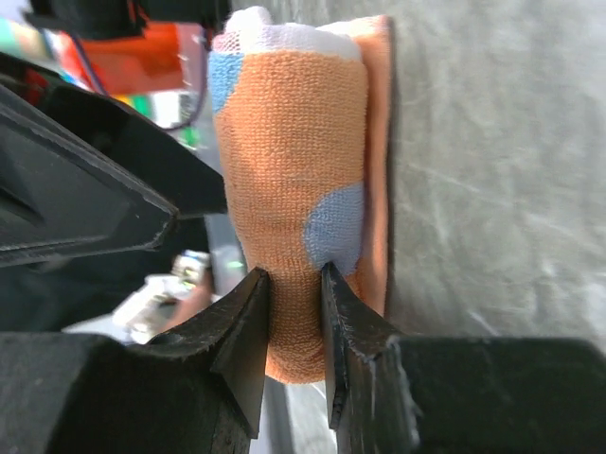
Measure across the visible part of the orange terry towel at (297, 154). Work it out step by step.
Real span ≈ 12.3 cm
Opposite edges: (293, 382), (300, 25)
Span in the image = √((300 − 293)² + (382 − 25)²) = 357 px
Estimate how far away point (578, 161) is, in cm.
7.1
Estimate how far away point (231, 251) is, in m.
0.530
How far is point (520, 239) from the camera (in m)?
0.086
